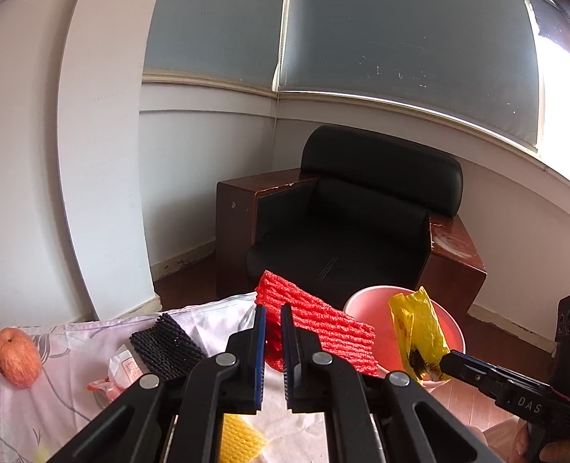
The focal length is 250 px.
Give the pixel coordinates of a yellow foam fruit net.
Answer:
(238, 443)

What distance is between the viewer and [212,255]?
1.39 metres

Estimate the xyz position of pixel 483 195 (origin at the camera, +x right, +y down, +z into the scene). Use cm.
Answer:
(99.9, -20.2, 93.9)

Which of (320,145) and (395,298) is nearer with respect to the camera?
(395,298)

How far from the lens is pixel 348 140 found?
1.14 meters

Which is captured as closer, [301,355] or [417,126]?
[301,355]

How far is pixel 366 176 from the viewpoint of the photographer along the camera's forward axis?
1.09 metres

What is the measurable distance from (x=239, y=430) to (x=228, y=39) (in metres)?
1.45

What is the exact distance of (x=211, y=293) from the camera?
43.13 inches

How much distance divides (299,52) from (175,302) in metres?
1.58

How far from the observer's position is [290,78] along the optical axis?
1.35 meters

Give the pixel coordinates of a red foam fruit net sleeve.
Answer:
(316, 330)

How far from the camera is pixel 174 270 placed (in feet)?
3.94

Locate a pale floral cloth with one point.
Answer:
(59, 382)

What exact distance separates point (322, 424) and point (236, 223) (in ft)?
2.36

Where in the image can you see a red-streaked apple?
[17,356]

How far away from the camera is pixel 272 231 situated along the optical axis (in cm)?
94.2

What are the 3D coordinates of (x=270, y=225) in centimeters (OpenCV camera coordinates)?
(-5.3, -2.1, 91.7)

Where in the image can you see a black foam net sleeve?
(165, 346)

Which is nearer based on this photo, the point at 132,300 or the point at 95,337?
the point at 95,337

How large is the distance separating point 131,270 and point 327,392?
0.92m

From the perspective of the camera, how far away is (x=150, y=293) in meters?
0.88
